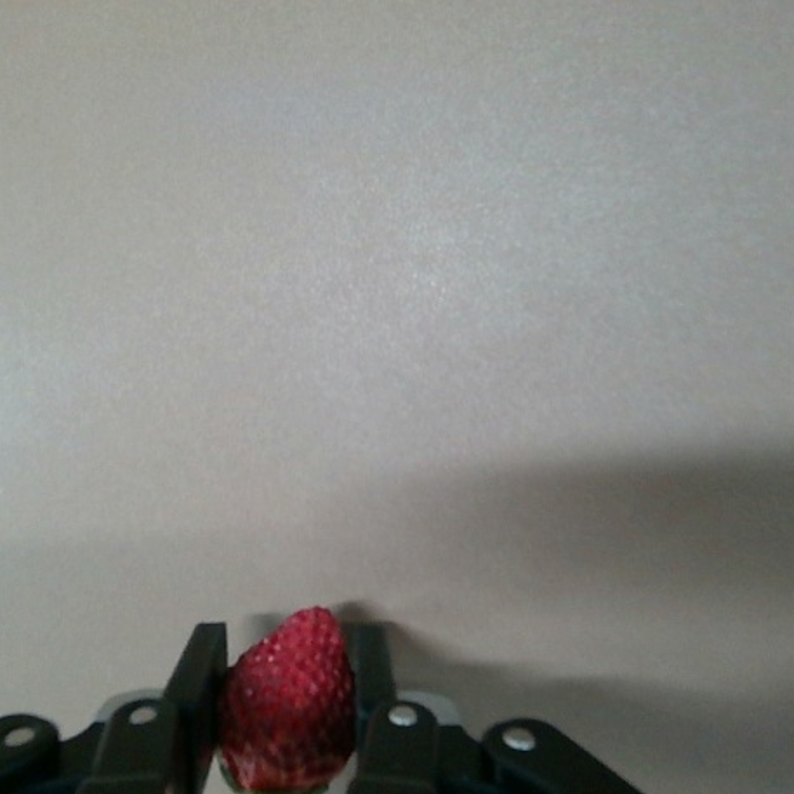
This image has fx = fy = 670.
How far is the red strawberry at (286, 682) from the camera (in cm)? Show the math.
Physical size ≈ 3.4 cm
Edges: (286, 621), (286, 791)
Size in pixels = 791 - 621 = 170 px
Depth = focal length · physical size / size in pixels = 670 · 3.4 / 170 = 13.4 cm
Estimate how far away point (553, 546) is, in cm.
14.9
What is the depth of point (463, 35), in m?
0.150
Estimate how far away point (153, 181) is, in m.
0.177
